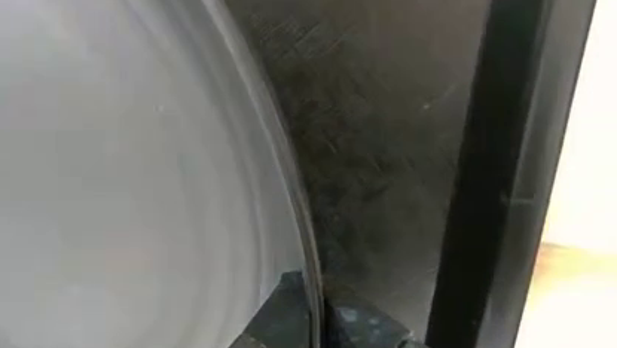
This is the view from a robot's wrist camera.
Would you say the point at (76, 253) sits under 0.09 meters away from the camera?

Nope.

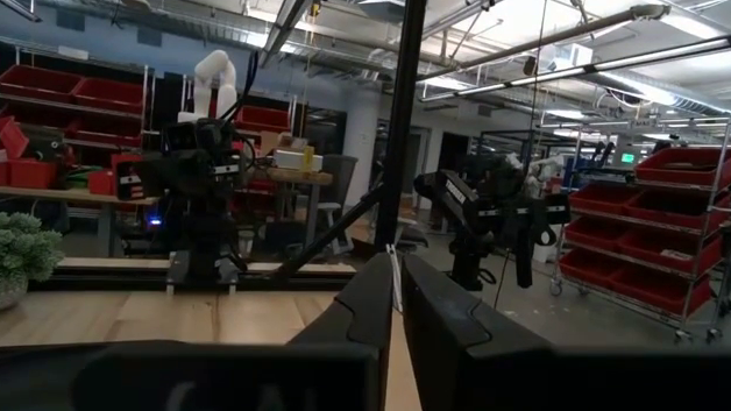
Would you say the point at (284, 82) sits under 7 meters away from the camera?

Yep.

